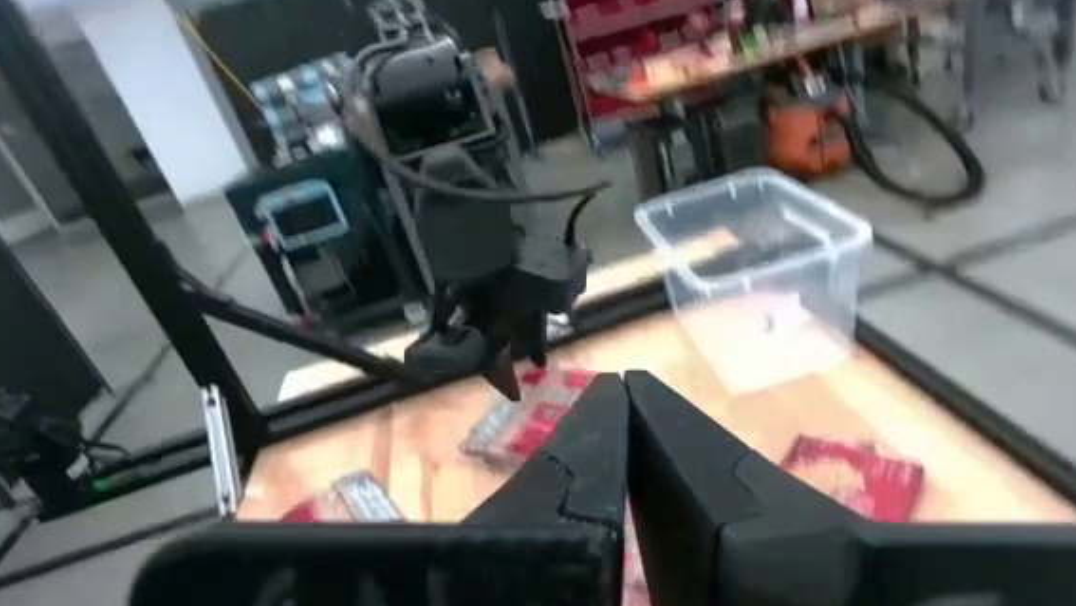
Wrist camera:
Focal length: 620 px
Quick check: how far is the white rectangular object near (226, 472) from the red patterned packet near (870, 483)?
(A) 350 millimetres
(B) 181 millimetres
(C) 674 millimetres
C
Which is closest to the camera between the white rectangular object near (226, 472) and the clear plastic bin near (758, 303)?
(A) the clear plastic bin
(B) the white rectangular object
A
